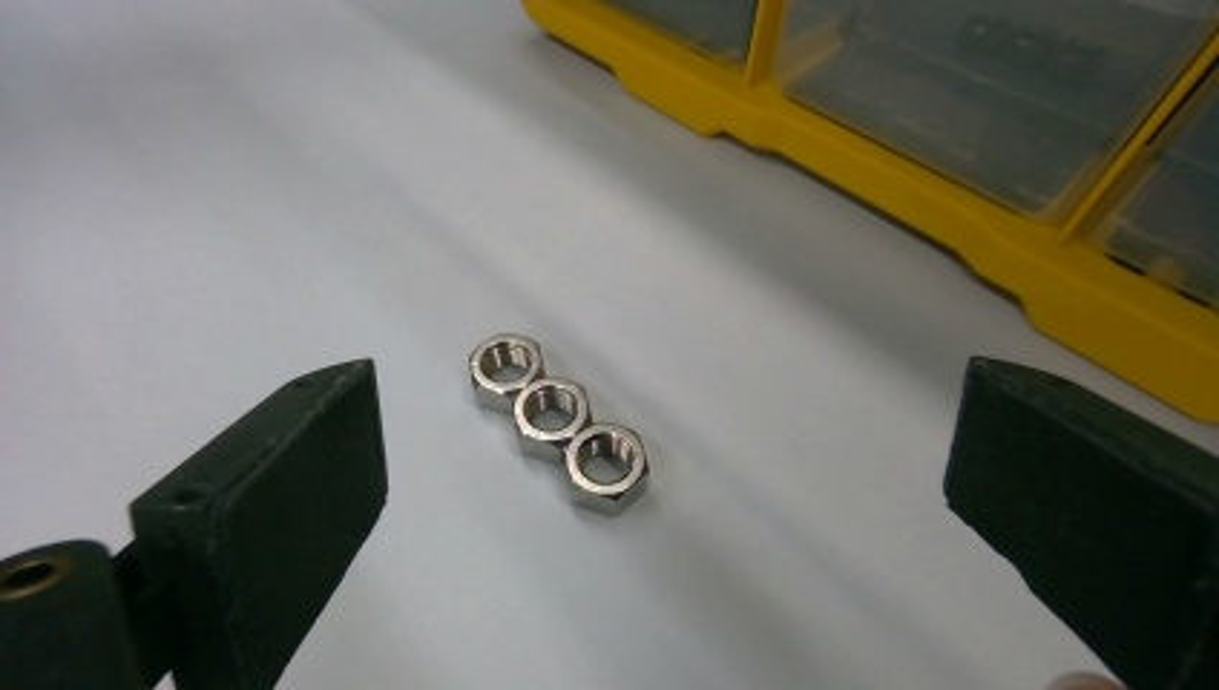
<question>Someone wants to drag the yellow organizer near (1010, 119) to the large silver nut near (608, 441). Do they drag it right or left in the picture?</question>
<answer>Left</answer>
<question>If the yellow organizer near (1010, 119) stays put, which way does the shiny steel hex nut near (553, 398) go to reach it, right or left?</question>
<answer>Right</answer>
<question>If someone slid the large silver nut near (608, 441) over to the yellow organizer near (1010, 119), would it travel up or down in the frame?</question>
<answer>Up</answer>
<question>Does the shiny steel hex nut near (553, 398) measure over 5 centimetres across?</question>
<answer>No</answer>
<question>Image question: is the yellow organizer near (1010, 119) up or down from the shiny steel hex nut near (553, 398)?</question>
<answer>Up</answer>
